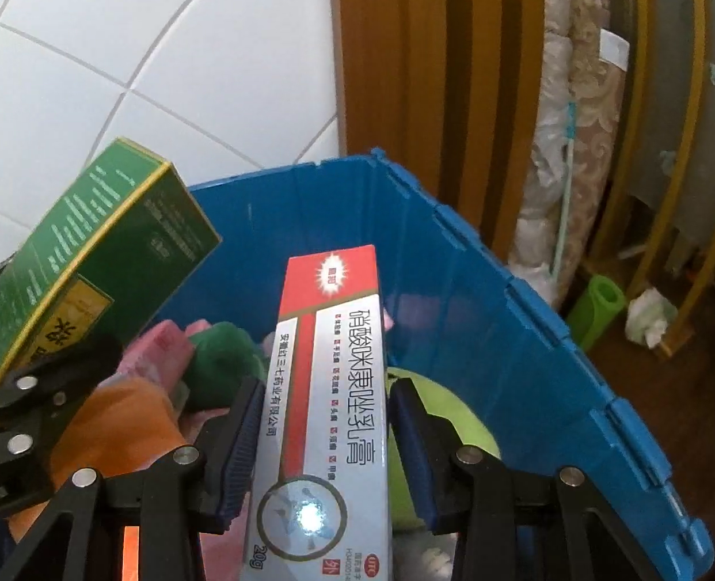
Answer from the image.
Question: Locate a red-and-white ointment carton and estimate the distance from the camera (centimeters).
Answer: x=329, y=408, 10.5 cm

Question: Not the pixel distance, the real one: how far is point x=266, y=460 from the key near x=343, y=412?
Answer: key not visible

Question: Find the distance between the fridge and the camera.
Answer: fridge not found

